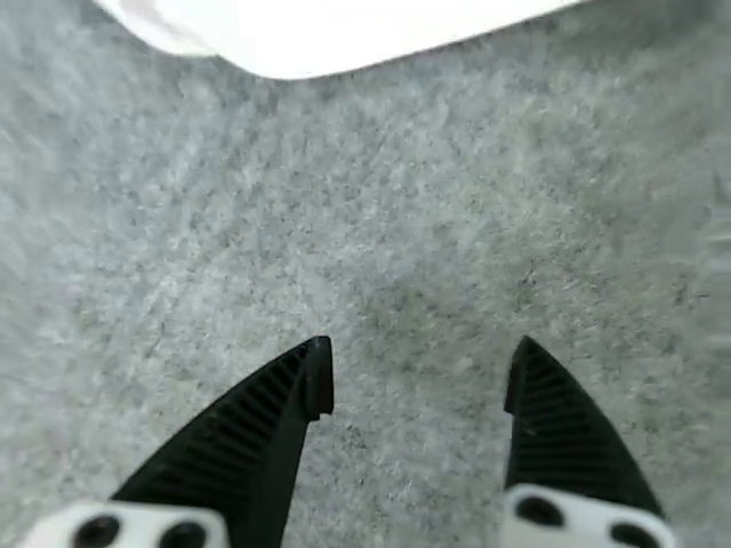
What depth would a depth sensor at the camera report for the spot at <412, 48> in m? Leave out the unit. 0.127
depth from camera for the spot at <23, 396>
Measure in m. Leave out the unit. 0.156
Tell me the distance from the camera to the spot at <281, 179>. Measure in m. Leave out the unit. 0.140
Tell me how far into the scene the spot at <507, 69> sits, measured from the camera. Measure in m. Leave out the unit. 0.134
